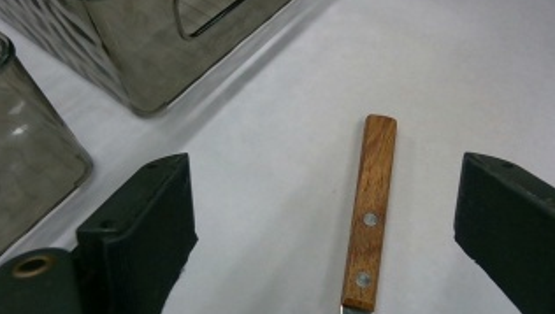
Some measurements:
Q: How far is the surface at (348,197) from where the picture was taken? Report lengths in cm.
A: 18.4 cm
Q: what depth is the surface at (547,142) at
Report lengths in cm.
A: 20.2 cm
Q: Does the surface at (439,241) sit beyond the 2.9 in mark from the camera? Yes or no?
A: yes
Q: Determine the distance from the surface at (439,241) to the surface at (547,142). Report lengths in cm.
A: 9.2 cm
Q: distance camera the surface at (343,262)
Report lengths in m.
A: 0.168 m
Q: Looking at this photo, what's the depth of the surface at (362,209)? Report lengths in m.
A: 0.169 m
